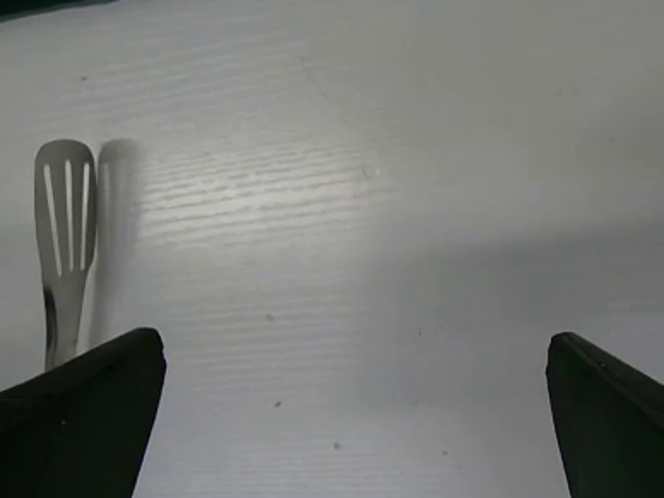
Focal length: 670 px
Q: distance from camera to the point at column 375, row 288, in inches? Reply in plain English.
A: It's about 10.9 inches away.
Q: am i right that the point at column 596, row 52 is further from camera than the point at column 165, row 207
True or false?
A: false
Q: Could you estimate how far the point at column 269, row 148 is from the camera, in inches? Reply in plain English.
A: Somewhere near 11.0 inches.
